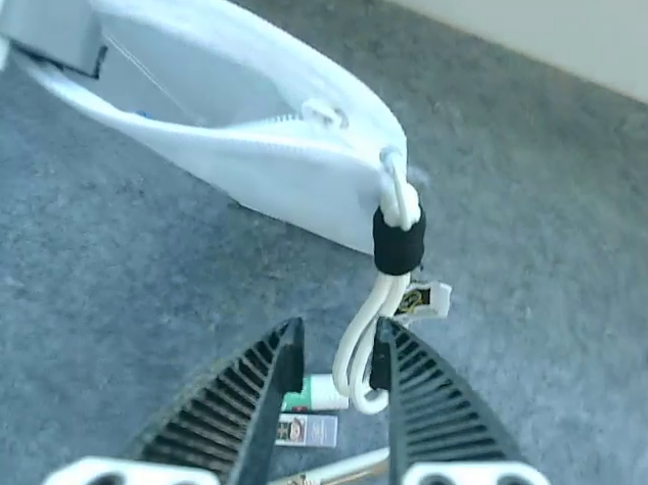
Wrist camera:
### How far does pixel column 21, row 77 lie from the point of view of this shot? Answer in a sentence.
From the look of it, pixel column 21, row 77 is 401 millimeters from the camera.

### What's the z-distance of pixel column 438, row 97 from the camera? Answer in a sentence.
The image puts pixel column 438, row 97 at a depth of 392 millimeters.

### How far does the camera sit from pixel column 313, row 233? Answer in a sentence.
The estimated depth of pixel column 313, row 233 from the camera is 331 millimeters.

